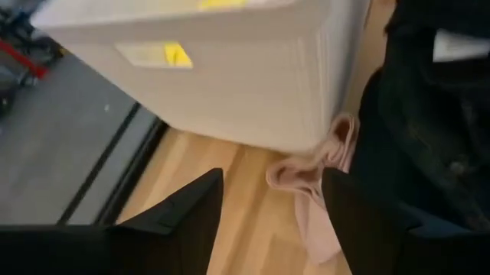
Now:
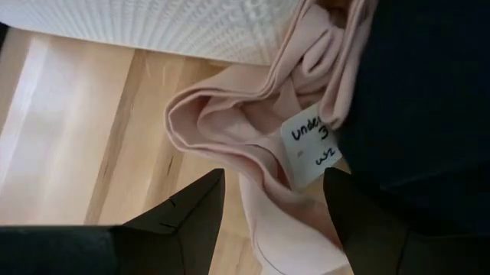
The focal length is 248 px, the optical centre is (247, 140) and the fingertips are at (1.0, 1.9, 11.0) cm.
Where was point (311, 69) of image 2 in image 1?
[332, 159]
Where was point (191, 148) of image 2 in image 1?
[277, 188]
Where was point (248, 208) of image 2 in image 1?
[302, 220]
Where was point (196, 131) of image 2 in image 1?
[278, 181]
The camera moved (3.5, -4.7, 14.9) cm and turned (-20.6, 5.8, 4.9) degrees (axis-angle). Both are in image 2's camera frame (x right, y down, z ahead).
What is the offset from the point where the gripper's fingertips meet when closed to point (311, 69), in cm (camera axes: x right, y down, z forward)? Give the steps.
In image 1: (332, 159)
Lens distortion: small
With the camera's turn undone = (332, 159) rotated by (20.6, -5.8, -4.9) degrees = (305, 62)
Shift in y = 62 - 69 = -7 px, too small to triangulate
Depth by eye ≈ 11.7 cm
Right of the camera = (x - centre x) × depth / focal length = (311 - 247) × 11.7 / 248 = 3.0 cm
Down from the camera = (y - centre y) × depth / focal length = (69 - 140) × 11.7 / 248 = -3.3 cm
From the fingertips = (right, down, depth) - fingertips = (3.0, -3.3, 11.7) - (1.0, 1.9, 11.0) = (2.0, -5.2, 0.7) cm
Would closing now pinch that exact spot? no
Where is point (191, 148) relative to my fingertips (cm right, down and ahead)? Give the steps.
In image 1: (277, 188)
Lens distortion: small
With the camera's turn undone = (277, 188) rotated by (20.6, -5.8, -4.9) degrees = (252, 96)
Shift in x = 252 - 191 = 61 px
Pixels from centre = 252 - 247 = 5 px
Depth = (focal length × move right - pixels from centre × move ahead) / shift = (248 × 3.5 - 5 × 14.9) / 61 = (868 - 74.5) / 61 = 793.5 / 61 = 13.0 cm
Right of the camera = (x - centre x) × depth / focal length = (191 - 247) × 13.0 / 248 = -2.9 cm
Down from the camera = (y - centre y) × depth / focal length = (148 - 140) × 13.0 / 248 = 0.4 cm
From the fingertips = (right, down, depth) - fingertips = (-2.9, 0.4, 13.0) - (1.0, 1.9, 11.0) = (-3.9, -1.5, 2.0) cm
Would closing now pinch that exact spot? no
